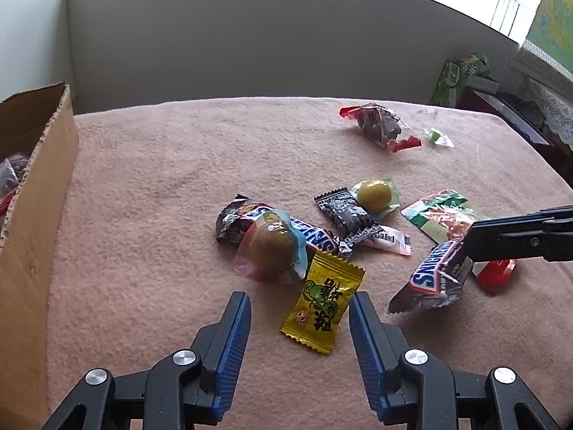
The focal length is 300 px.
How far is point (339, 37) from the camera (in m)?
0.714
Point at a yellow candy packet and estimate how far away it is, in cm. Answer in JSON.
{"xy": [334, 279], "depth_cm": 15.3}
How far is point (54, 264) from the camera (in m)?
0.142
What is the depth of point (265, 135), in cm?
27.4
